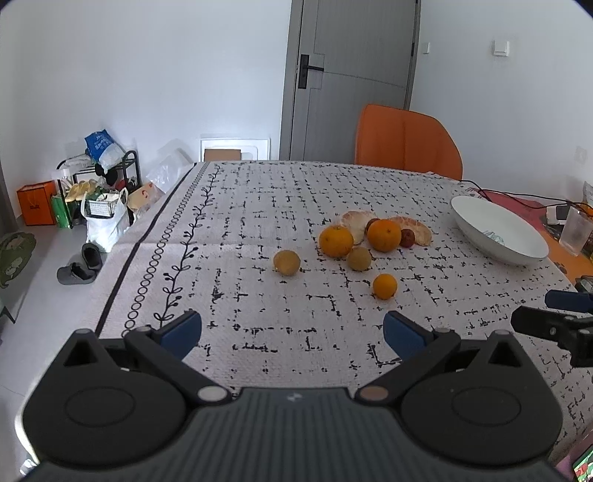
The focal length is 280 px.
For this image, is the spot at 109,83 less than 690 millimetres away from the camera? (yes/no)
No
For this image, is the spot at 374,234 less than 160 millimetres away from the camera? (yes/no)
No
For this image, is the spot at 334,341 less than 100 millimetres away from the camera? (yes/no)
No
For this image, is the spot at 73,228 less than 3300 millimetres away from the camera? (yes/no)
Yes
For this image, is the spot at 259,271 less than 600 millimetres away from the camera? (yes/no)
Yes
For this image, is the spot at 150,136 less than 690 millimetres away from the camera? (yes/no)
No
